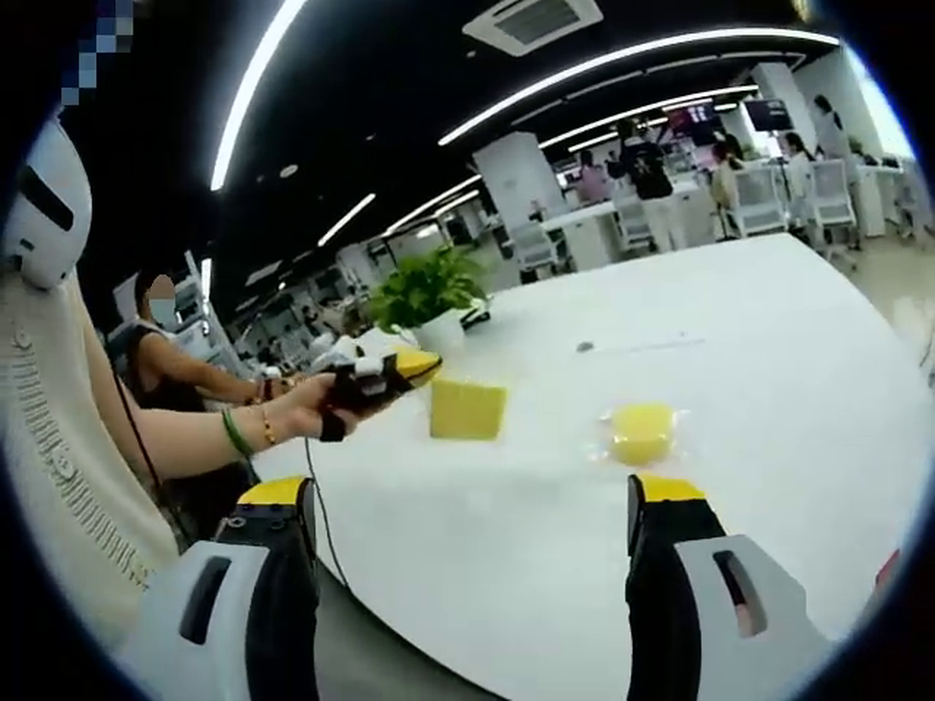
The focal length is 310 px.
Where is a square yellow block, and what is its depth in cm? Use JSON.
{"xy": [468, 409], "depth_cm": 34.1}
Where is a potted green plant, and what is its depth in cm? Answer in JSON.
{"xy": [428, 297], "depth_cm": 83.4}
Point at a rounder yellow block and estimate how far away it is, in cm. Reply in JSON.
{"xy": [642, 433], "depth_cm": 30.9}
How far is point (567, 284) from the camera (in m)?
1.07
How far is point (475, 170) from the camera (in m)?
5.27
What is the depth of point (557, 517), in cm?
30.3
